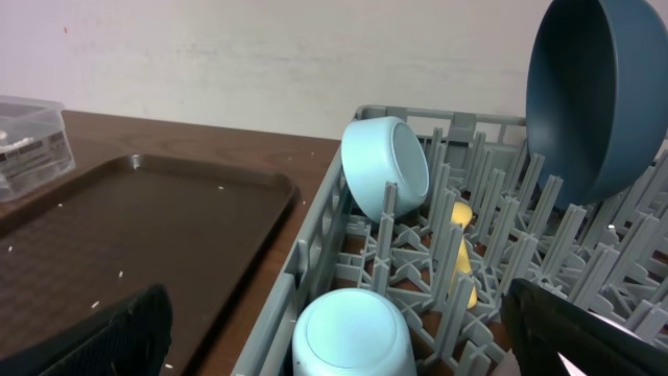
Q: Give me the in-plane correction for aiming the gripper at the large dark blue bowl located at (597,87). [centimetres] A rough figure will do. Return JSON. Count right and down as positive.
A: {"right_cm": 26, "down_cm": -2}
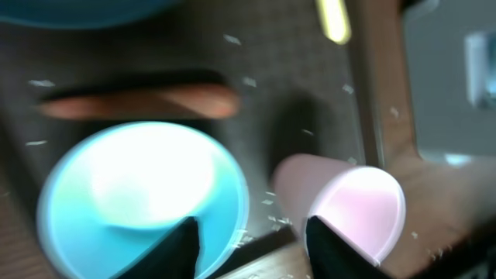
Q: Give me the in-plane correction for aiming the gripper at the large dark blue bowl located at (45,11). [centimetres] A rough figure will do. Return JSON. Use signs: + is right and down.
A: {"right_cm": -12, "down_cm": -8}
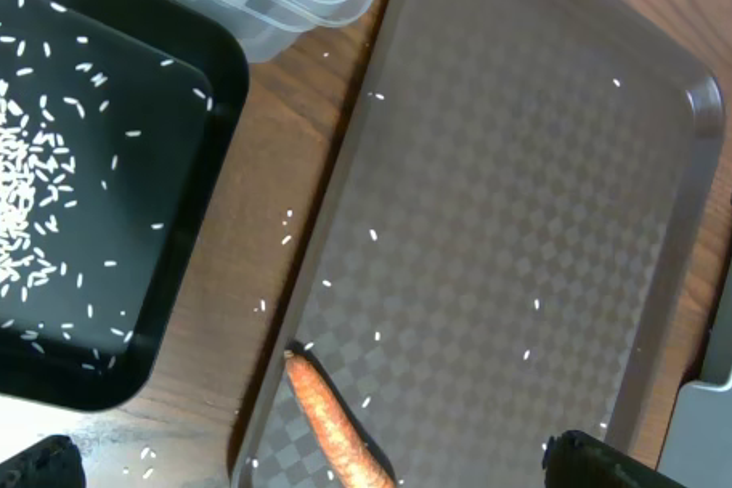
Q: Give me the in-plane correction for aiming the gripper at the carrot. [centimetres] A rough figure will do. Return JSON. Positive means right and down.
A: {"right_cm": 3, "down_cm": 16}
